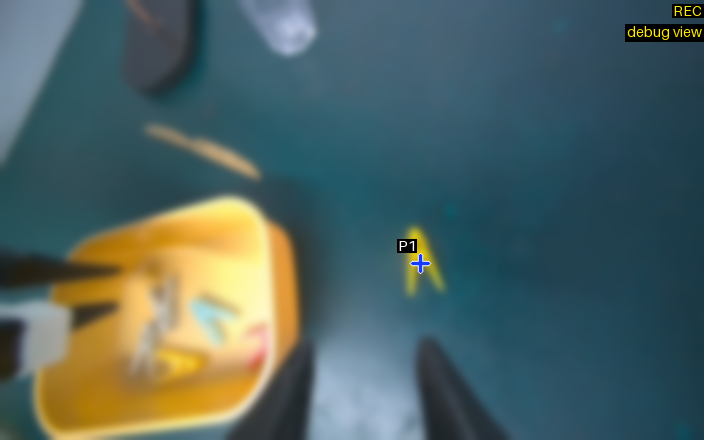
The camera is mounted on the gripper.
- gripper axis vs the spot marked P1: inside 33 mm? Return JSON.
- {"value": false}
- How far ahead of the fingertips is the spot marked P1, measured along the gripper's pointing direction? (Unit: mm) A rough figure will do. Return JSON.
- {"value_mm": 132}
